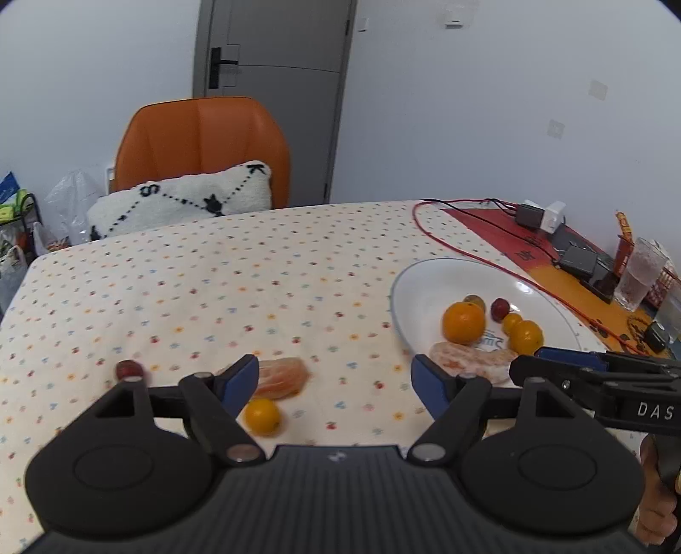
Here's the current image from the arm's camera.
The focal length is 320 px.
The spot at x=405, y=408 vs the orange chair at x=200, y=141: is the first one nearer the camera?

yes

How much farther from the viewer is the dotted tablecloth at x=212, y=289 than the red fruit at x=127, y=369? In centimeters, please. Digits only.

12

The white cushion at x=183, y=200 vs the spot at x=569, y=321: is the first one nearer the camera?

no

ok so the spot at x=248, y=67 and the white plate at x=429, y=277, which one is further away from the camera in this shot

spot at x=248, y=67

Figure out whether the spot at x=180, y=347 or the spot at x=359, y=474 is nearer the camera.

spot at x=359, y=474

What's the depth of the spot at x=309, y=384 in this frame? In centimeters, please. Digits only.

24

